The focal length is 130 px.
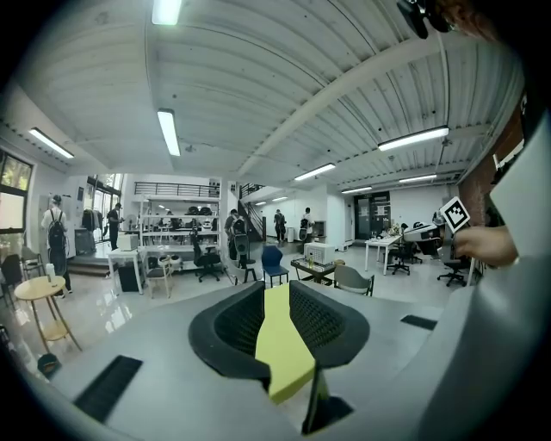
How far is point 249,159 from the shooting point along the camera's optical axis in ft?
10.856

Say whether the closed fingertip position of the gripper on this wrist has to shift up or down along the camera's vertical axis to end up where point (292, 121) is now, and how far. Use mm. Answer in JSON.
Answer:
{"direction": "up", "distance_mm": 1614}

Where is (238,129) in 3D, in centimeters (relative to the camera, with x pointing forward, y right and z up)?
(212.2, -70.4, 168.6)

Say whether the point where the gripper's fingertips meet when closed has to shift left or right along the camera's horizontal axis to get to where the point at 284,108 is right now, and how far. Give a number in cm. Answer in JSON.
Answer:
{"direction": "right", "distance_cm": 12.9}

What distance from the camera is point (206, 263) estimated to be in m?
2.879

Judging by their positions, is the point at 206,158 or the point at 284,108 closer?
the point at 284,108

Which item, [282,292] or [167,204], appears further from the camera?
[167,204]

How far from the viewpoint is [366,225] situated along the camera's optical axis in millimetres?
6028

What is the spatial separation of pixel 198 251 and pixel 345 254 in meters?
5.284

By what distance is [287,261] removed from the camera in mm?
4237

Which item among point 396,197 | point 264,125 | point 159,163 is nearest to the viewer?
point 264,125

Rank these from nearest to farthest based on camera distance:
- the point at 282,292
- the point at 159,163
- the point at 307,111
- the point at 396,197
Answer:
the point at 282,292 → the point at 307,111 → the point at 159,163 → the point at 396,197

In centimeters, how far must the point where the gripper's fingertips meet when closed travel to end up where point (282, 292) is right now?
93.4

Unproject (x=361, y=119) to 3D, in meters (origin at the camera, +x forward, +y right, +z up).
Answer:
(1.676, 1.469, 1.721)

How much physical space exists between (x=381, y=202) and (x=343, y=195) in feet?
6.577

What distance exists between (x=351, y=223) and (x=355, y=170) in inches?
134.79

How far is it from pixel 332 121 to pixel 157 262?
16.512 feet

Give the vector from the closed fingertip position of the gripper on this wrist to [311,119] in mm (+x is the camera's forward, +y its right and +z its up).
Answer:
(1761, 600, 1764)

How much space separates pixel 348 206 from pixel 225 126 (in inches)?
254.31

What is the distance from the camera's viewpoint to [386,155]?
2585 mm

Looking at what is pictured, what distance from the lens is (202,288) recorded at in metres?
2.325

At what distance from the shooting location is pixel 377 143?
7.408 feet

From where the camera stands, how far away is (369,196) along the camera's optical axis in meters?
5.873

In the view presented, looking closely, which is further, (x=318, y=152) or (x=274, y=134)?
(x=318, y=152)

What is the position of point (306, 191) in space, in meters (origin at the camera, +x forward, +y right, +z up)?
(6.147, 1.514, 1.341)

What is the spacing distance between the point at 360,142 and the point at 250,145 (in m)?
2.474

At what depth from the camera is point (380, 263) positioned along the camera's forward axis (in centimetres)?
342.7
